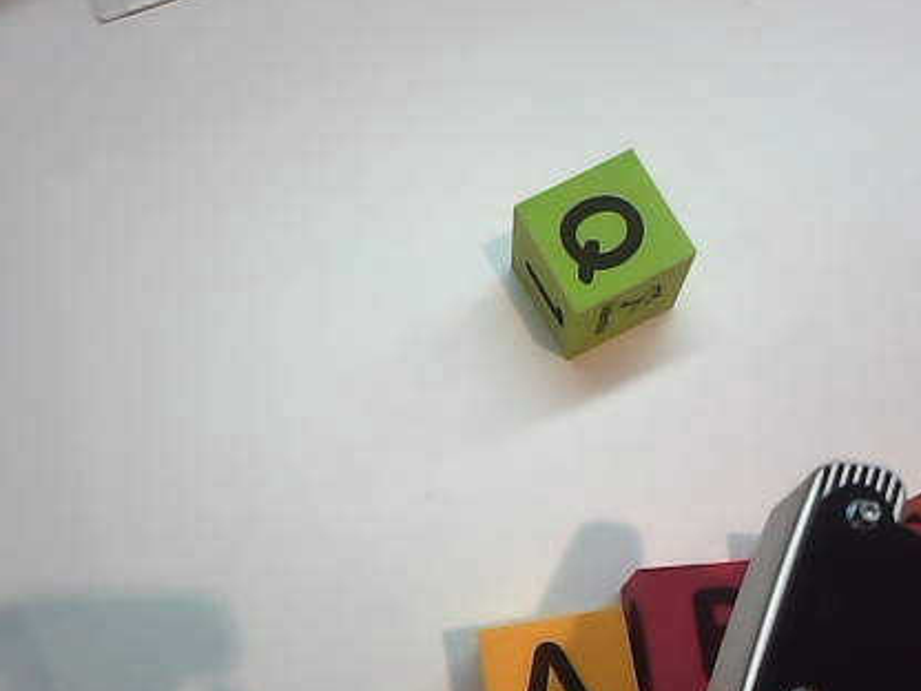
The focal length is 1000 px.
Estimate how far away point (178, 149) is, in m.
0.444
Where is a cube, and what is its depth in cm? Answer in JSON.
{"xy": [678, 605], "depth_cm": 33.8}
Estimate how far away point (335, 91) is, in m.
0.452
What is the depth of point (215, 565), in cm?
39.3
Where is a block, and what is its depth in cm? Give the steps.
Position in the image: (603, 255)
Edges: (528, 290), (671, 215)
Size in the image = sqrt((671 - 528)^2 + (290 - 215)^2) = 161 px
Actual size: about 6.4 cm
Depth = focal length * actual size / size in the image = 1000 * 6.4 / 161 = 39.8 cm
